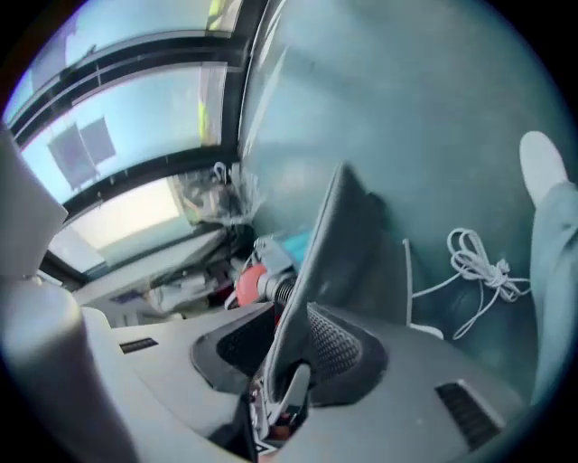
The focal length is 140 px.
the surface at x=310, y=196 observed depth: 573 mm.
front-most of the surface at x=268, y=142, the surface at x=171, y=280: The surface at x=268, y=142.
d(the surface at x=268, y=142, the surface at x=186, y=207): 1246 mm.
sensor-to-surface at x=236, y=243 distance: 1326 mm.
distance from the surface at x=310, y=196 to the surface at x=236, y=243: 1012 mm.
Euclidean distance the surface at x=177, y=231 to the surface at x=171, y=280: 579 mm.
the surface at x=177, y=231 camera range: 1363 mm.
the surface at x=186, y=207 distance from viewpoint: 1321 mm.
